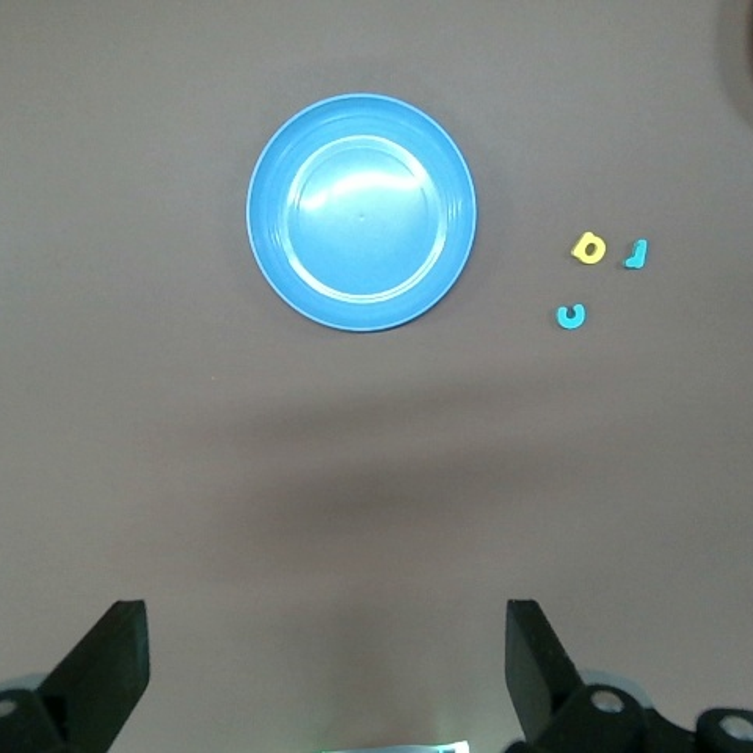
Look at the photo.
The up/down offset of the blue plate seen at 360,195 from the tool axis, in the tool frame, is 8 in up.
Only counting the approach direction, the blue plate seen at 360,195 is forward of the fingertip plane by 15 in.
